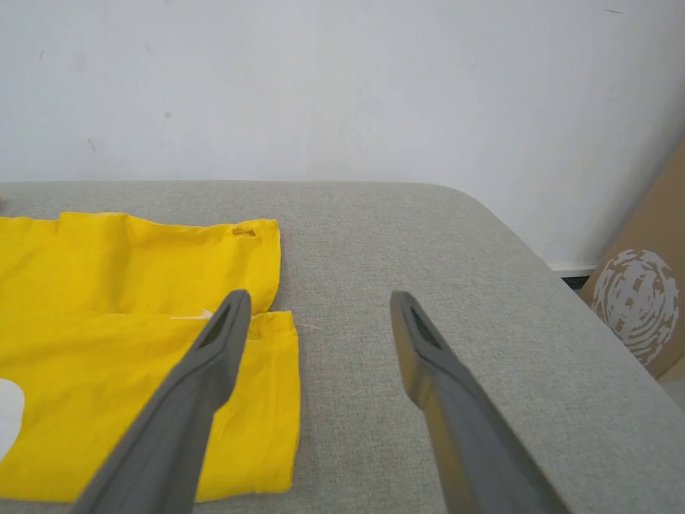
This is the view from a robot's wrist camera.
[request] Is the spot at pixel (676, 276) nearer to the camera than the spot at pixel (276, 263), or the other way round?
[reply] spot at pixel (276, 263)
[request] From where this photo was taken, how far away is the spot at pixel (170, 72) in m? Number only.
[reply] 0.482
[request] Say whether the spot at pixel (677, 89) is located less than 0.4 m from the camera that shot this. (Y/N)
[reply] N
[request] Compared with the spot at pixel (275, 176), is the spot at pixel (437, 24) closer to the camera? (Y/N)
[reply] Y
[request] Tell me how far into the scene the spot at pixel (540, 300) sits, measured from the camera. (in m) Number only.
[reply] 0.324
[request] How far is the spot at pixel (677, 89) to the spot at pixel (676, 276) in m? Number only.
[reply] 0.332
